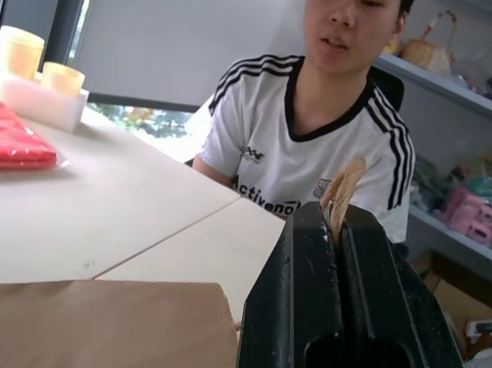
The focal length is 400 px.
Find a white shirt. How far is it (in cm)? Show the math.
Pixel: (283, 169)
Endpoints: (213, 118), (413, 164)
Apparent size = sqrt((413 - 213)^2 + (164 - 118)^2) = 205 px
Actual size ≈ 40.9 cm
Depth = focal length * actual size / apparent size = 400 * 40.9 / 205 = 79.8 cm
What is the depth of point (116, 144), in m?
0.685
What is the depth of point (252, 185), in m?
0.844
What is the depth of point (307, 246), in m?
0.071
